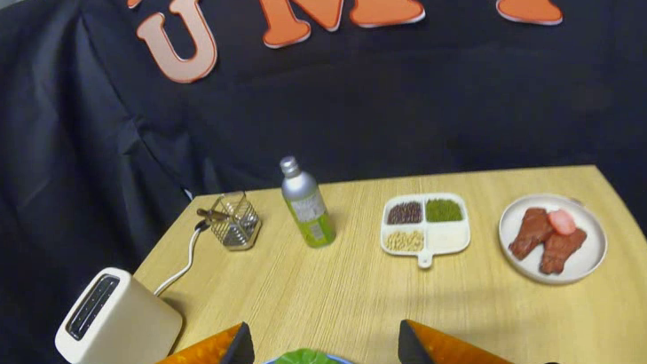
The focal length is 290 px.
**Question:** Tell me the distance from the viewpoint to the white toaster at [115, 323]. I need it in centimeters. No need to be exact.
**Answer:** Approximately 30 cm

**Question:** Can you tell me whether the spot at pixel [262, 225] or the spot at pixel [516, 348] is closer to the camera?
**Answer:** The spot at pixel [516, 348]

**Question:** Is the distance from the camera to the spot at pixel [107, 363] smaller than the distance from the camera to the spot at pixel [122, 226]?
**Answer:** Yes

**Question:** Work out how far the spot at pixel [387, 351] is from the camera's viewpoint. I need it in centimeters. No need to be exact.
**Answer:** Approximately 32 cm

